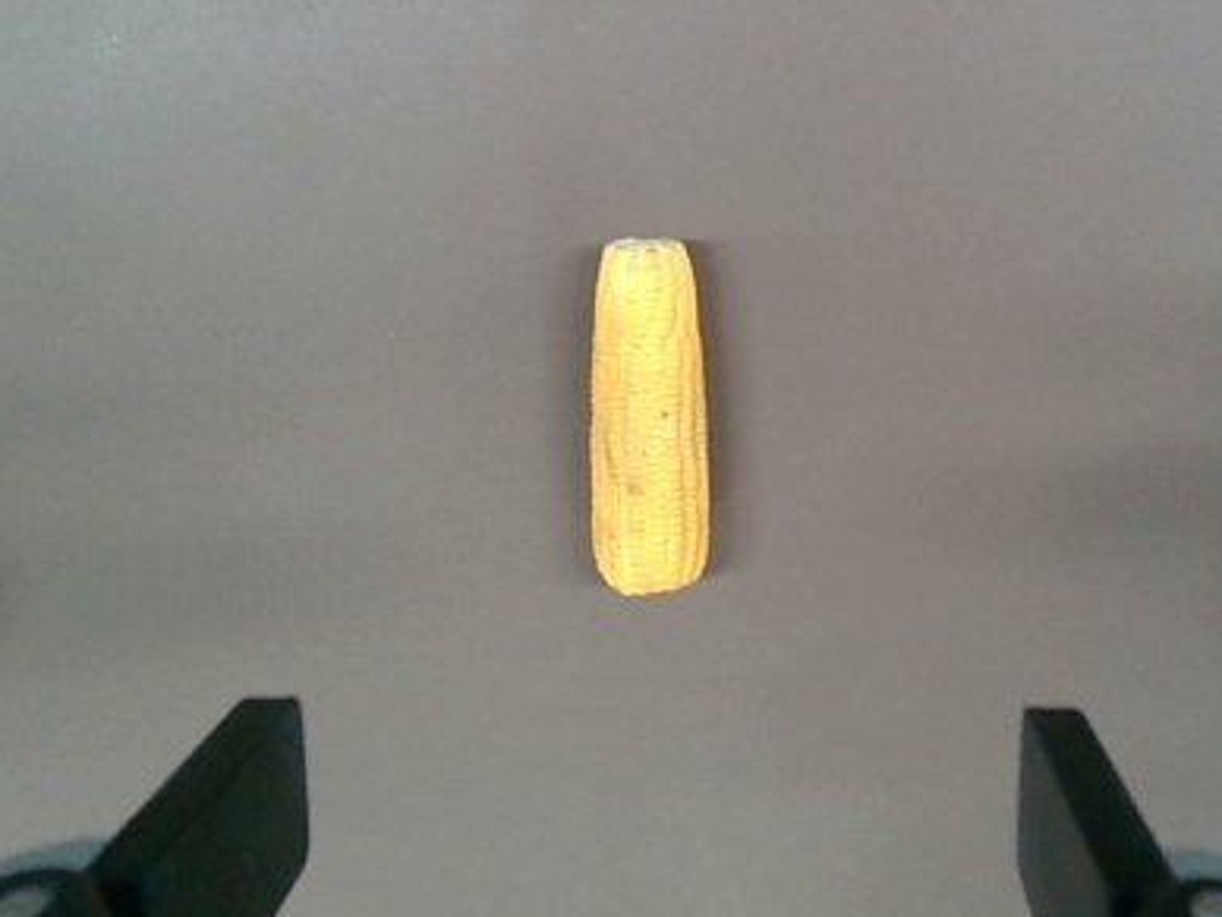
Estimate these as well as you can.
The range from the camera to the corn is 512 millimeters.
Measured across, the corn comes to 46 millimeters.
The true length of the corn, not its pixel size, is 152 millimeters.
